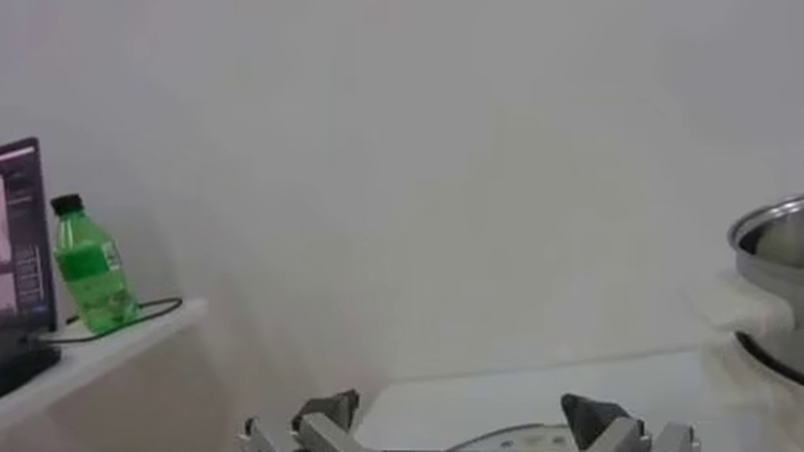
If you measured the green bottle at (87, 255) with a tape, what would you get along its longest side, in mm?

Probably 164 millimetres.

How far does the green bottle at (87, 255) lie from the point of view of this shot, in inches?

24.3 inches.

